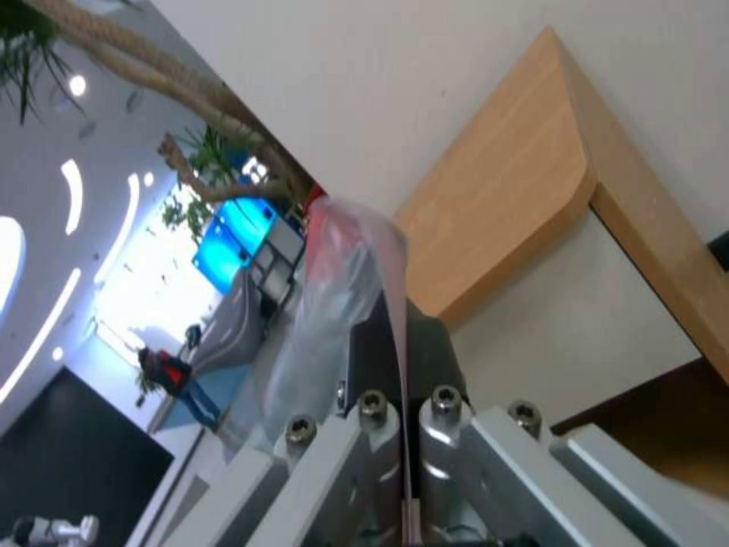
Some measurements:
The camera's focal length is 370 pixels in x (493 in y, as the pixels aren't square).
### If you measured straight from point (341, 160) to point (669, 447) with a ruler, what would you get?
The distance is about 23.8 inches.

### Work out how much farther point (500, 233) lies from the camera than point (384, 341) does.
It's 8.1 inches farther away.

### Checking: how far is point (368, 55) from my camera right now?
About 24.0 inches from the camera.

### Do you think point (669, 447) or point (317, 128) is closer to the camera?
Point (669, 447) is in front.

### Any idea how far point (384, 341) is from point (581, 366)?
About 12.4 inches.

